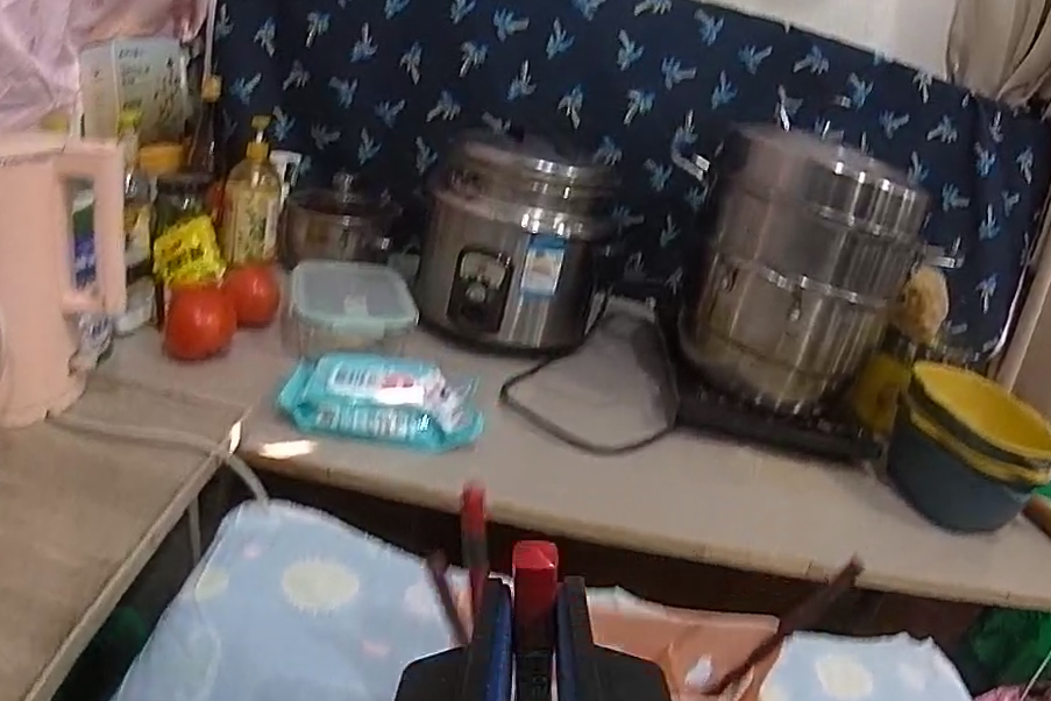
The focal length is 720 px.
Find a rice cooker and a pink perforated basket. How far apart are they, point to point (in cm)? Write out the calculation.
Rice cooker: at (515, 262), depth ≈ 84.9 cm
Pink perforated basket: at (701, 658), depth ≈ 39.7 cm
Offset across the image ≈ 34.6 cm
Depth offset = 84.9 − 39.7 = 45.2 cm
Straight-line distance = √(offset across the image² + depth offset²) = √(34.6² + 45.2²) = 56.9 cm
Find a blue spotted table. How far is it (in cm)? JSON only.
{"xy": [253, 681], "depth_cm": 42.3}
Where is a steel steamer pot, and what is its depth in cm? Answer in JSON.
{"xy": [805, 274], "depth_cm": 75.5}
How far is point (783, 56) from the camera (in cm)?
96.4
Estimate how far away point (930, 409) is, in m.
0.767
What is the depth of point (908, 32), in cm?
102.4
